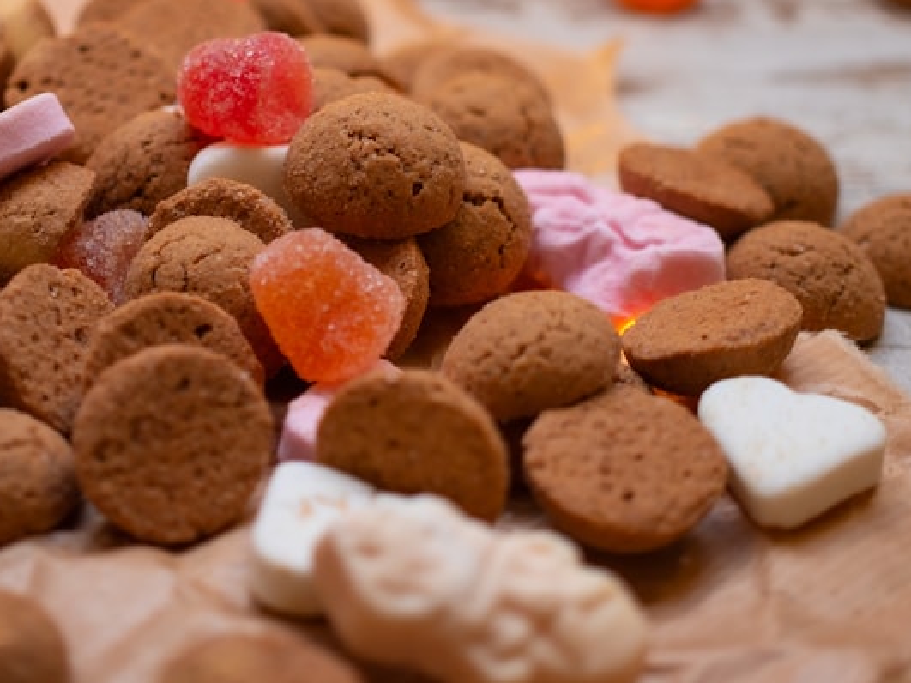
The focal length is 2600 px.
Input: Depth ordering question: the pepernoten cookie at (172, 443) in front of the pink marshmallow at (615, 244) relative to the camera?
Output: Yes.
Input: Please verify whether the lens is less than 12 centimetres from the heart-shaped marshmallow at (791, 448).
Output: No.
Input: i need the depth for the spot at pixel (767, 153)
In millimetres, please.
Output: 341 millimetres.
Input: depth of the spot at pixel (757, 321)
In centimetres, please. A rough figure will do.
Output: 30 centimetres.
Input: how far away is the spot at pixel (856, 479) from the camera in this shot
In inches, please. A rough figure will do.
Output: 11 inches.
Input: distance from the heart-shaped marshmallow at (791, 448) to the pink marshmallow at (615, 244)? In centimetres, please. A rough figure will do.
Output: 5 centimetres.
